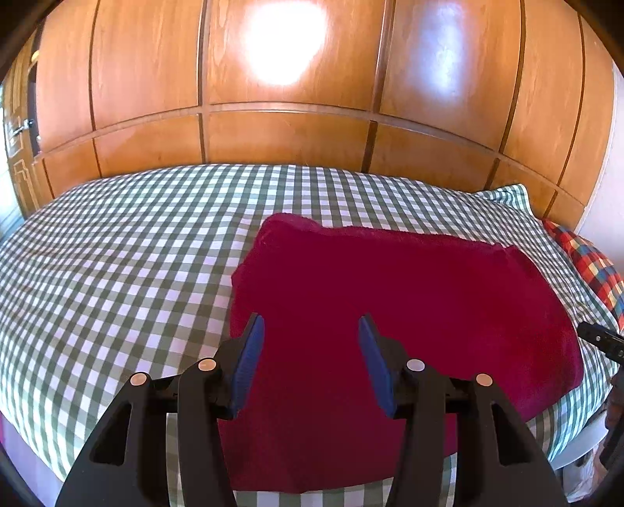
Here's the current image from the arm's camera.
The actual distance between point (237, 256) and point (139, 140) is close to 50.8 cm.
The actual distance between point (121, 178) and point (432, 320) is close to 68.6 cm.
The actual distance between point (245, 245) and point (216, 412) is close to 25.4 cm.
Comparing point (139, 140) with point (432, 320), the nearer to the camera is point (432, 320).
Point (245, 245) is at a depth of 30.0 cm.
